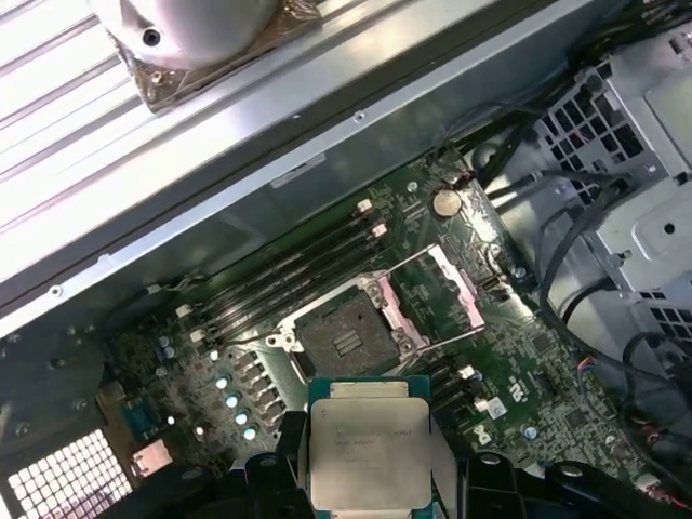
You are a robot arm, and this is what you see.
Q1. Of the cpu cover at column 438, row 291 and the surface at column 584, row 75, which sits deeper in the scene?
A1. The cpu cover at column 438, row 291.

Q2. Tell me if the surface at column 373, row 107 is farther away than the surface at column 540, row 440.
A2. No.

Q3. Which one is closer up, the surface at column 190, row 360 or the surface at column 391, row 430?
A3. The surface at column 391, row 430.

